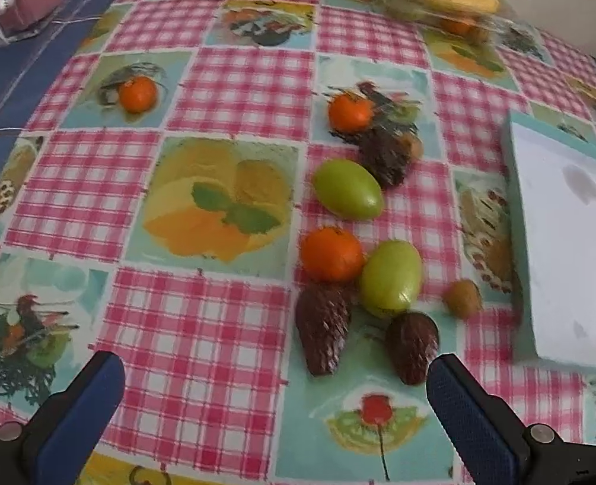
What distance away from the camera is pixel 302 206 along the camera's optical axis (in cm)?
26.8

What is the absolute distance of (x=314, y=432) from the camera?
19.7 centimetres

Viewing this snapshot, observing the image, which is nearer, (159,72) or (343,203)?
(343,203)

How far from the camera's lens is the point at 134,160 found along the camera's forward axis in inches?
10.93

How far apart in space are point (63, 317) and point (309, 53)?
336mm

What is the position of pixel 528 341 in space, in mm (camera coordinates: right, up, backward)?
(158, -65, -205)

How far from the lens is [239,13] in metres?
0.375

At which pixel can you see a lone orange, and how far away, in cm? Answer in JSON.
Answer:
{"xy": [137, 93], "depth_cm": 28.3}

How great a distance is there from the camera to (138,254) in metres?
0.242

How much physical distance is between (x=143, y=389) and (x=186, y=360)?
3.4cm

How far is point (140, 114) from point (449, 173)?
0.930ft

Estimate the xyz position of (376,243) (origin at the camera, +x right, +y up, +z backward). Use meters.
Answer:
(0.057, 0.000, -0.259)

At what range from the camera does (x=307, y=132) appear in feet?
0.985

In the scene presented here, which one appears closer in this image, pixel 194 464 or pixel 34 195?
pixel 194 464

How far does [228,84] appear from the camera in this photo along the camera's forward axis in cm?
32.2

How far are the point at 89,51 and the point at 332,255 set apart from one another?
38.5cm

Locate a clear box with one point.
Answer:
(434,7)

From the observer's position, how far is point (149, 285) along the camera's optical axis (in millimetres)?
233

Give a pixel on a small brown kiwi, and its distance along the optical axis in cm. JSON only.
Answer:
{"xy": [462, 298], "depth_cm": 22.3}

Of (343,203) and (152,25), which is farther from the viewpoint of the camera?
(152,25)
